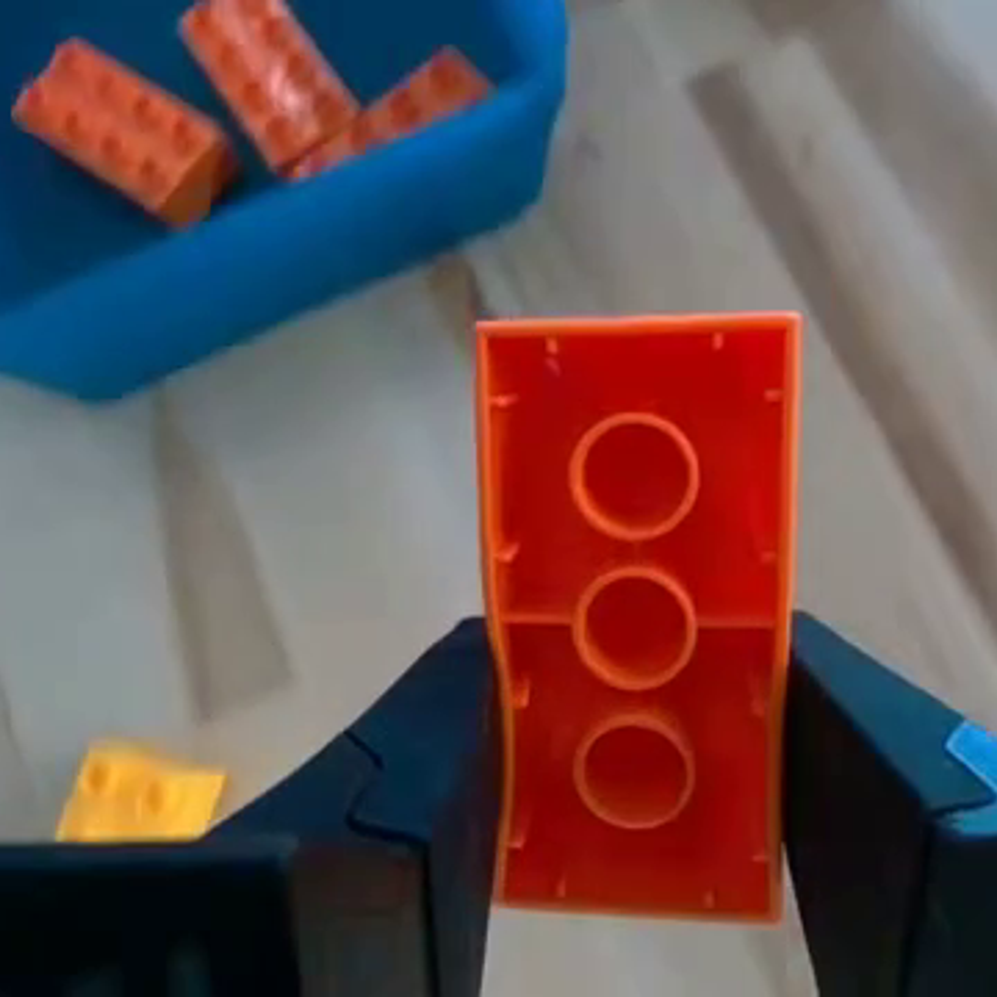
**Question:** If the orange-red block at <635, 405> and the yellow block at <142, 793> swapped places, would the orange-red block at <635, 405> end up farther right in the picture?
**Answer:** no

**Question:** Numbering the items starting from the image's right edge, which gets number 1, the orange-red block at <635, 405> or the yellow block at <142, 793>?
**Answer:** the orange-red block

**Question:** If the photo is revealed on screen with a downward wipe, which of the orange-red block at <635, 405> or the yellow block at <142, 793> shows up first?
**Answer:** the orange-red block

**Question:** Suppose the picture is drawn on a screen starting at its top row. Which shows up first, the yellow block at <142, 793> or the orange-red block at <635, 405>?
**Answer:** the orange-red block

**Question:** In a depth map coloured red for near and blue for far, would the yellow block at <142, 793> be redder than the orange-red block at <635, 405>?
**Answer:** no

